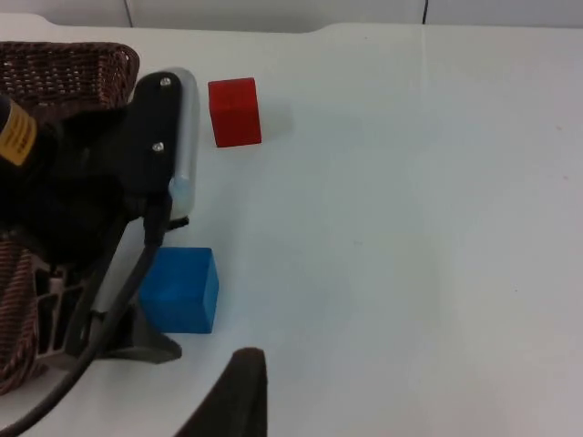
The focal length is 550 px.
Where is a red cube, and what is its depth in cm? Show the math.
Position in the image: (235, 111)
Opposite edges: (230, 80), (237, 145)
Span in the image = √((237 - 230)² + (145 - 80)²) = 65 px
True span ≈ 6.6 cm
Depth = focal length × true span / span in the image = 550 × 6.6 / 65 = 55.8 cm
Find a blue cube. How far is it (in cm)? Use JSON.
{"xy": [181, 289], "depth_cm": 40.8}
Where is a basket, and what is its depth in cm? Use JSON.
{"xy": [63, 63], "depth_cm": 59.8}
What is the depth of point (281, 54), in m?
0.694
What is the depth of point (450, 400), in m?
0.397
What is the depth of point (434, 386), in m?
0.404
